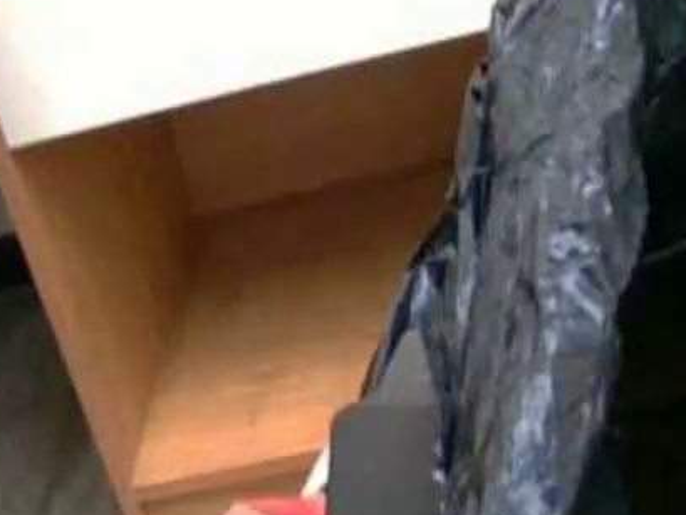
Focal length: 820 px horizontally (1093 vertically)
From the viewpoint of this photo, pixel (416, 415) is 126 millimetres away.
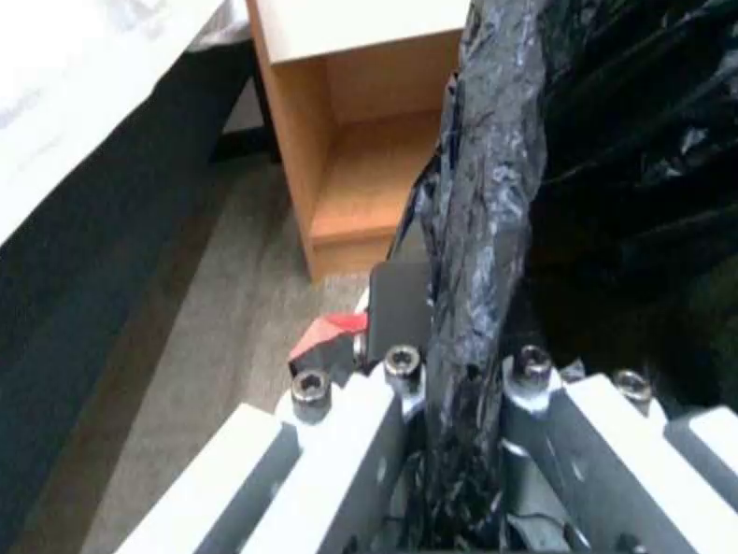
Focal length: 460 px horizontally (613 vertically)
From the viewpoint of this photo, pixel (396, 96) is 914 millimetres away.
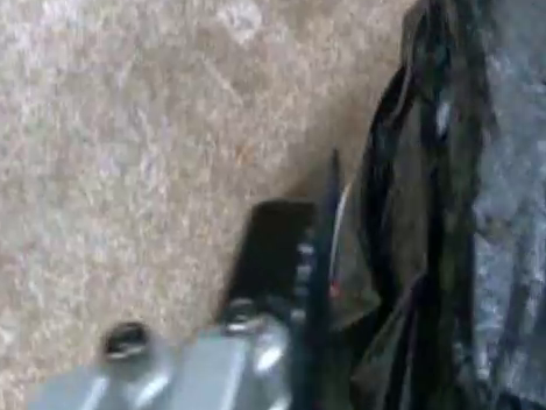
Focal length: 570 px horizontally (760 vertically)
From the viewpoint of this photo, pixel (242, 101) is 384 millimetres away.
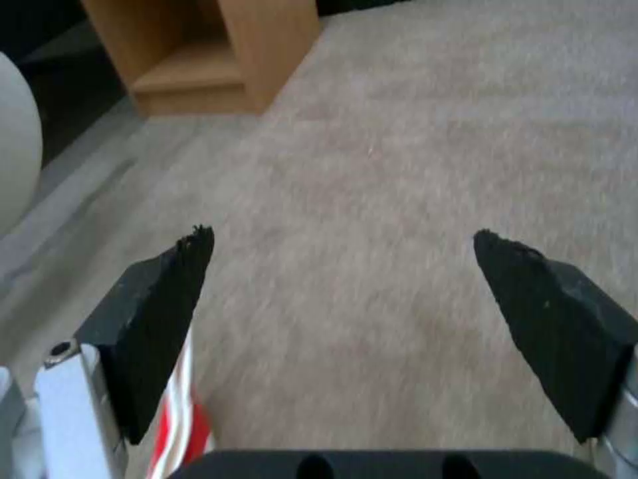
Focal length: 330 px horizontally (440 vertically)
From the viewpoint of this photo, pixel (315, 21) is 818 millimetres away.
